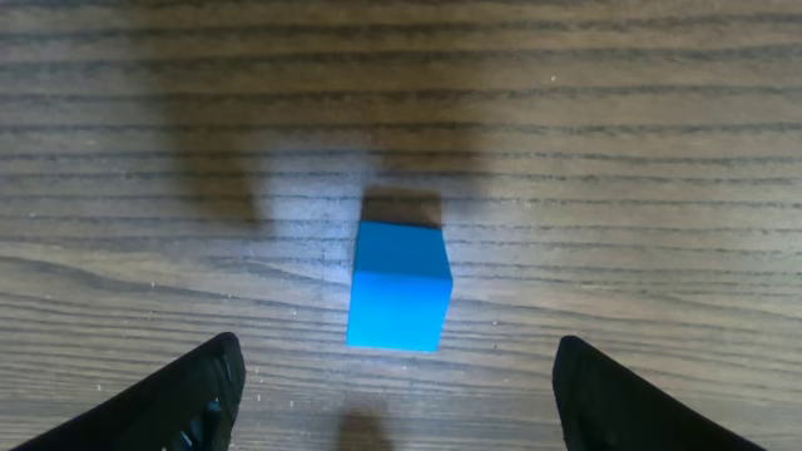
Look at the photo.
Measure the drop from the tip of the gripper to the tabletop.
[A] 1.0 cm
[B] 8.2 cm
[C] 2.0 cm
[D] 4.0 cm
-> D
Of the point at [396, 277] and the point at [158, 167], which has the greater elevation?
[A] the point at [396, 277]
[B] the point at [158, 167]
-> A
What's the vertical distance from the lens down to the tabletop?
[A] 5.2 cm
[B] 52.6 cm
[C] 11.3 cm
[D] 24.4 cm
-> C
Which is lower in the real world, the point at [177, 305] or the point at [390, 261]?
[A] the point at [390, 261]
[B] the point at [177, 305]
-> B
